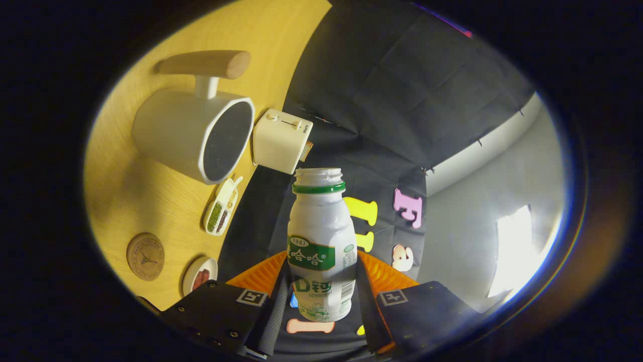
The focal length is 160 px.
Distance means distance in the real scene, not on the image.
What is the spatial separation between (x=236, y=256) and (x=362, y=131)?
94.7 cm

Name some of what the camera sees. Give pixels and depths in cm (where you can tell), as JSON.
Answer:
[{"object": "white cup", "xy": [193, 132], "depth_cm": 6.6}, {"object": "yellow table", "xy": [150, 191]}, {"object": "round cork coaster", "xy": [145, 256]}, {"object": "bright window", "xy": [512, 247]}, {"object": "cream toaster-like box", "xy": [281, 140], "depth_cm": 41.5}, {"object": "small white bottle", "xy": [321, 241], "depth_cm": 9.6}]

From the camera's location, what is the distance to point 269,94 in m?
0.36

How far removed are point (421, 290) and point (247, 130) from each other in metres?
0.19

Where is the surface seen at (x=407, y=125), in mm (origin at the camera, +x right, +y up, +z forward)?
(438, 374, 736)

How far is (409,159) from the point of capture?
971 mm

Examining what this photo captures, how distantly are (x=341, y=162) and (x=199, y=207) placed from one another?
0.72 metres

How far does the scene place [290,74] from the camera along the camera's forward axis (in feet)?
1.37

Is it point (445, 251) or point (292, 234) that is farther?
point (445, 251)

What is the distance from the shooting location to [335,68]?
0.52m

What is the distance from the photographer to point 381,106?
0.67 meters

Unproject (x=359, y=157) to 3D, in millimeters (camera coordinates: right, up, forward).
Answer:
(199, 195, 904)

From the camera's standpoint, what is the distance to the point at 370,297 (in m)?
0.07

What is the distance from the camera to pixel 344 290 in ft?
0.36

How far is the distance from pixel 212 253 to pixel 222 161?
1.312 feet

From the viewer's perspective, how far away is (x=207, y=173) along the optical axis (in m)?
0.09

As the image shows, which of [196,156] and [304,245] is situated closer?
[196,156]

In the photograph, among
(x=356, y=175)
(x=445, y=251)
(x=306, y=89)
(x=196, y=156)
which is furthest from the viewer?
(x=445, y=251)
